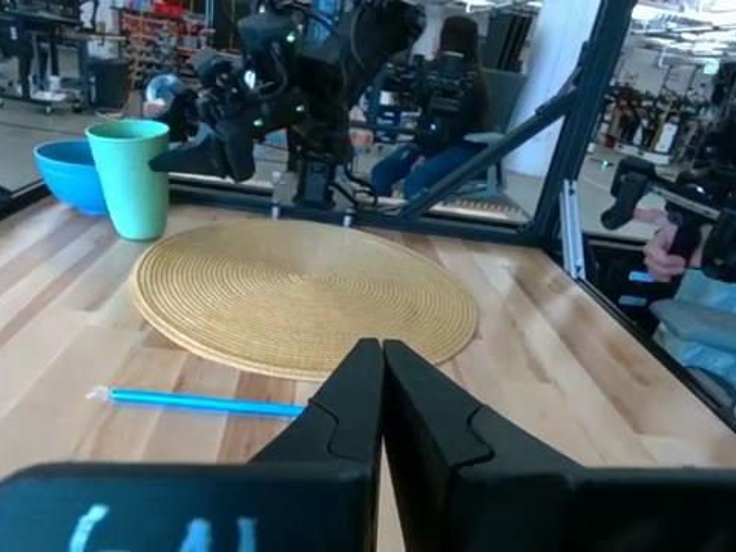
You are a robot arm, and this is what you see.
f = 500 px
From the camera's point of view, is the surface at (154,394) or the surface at (78,522) farther away?
The surface at (154,394)
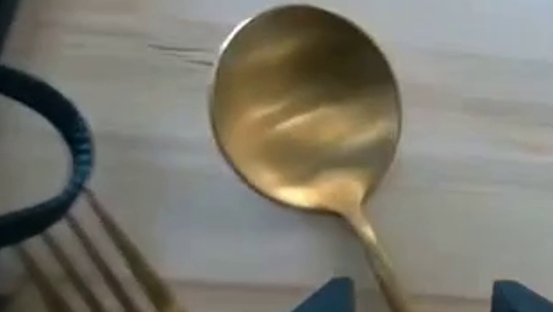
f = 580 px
From the camera's point of view, is the surface at (496,49) or the surface at (231,270) farther away?
The surface at (496,49)
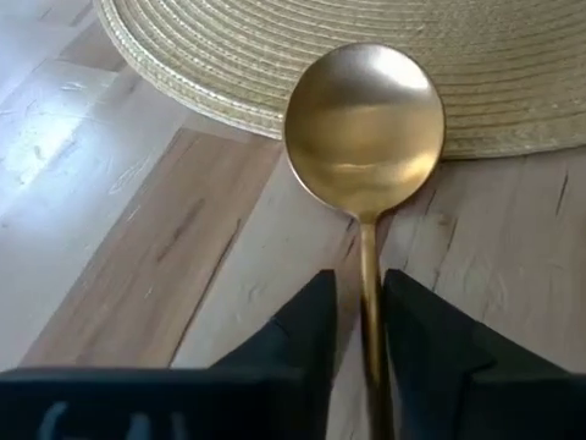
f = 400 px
From the camera's point of view, is the surface at (331,274) or the surface at (448,40) farther away?
The surface at (448,40)
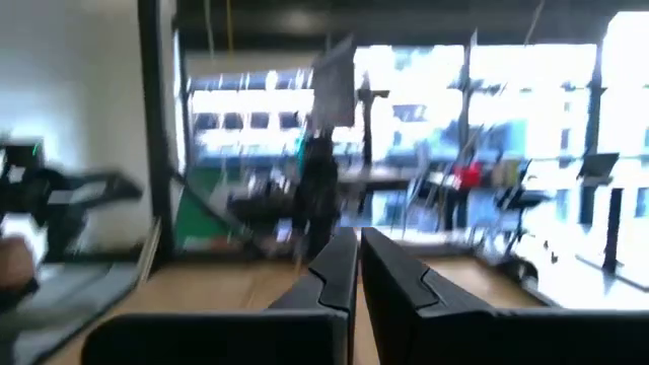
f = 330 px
From the camera's point of view, is the surface at (131,339) or the surface at (632,67) farther away?
The surface at (632,67)
